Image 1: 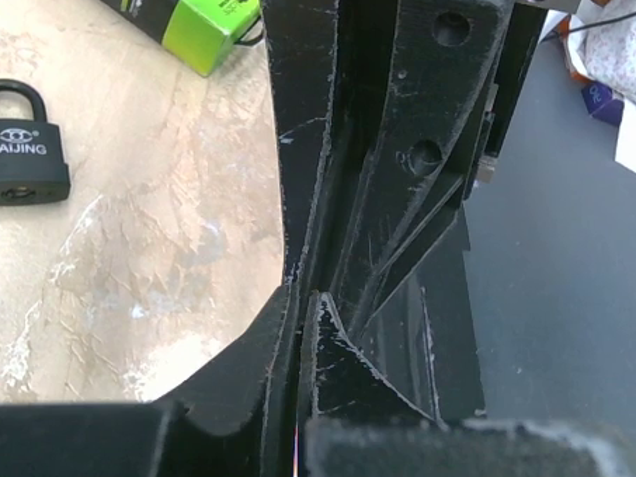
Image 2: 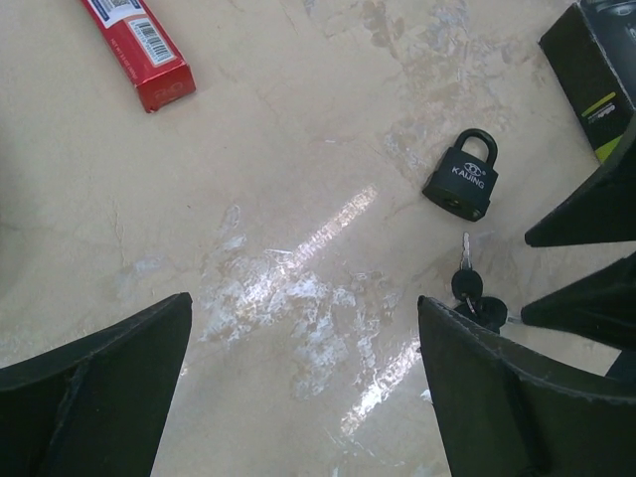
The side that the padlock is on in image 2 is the right.
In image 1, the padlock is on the left.
